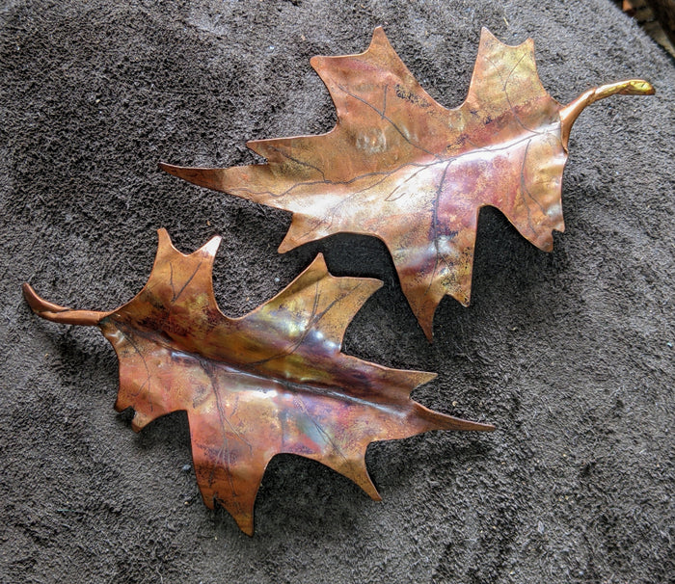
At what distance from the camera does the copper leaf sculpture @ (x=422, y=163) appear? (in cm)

21.5 centimetres

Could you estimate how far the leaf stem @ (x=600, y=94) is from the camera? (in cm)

21.5 centimetres

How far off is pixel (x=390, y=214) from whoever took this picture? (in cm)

21.3 centimetres

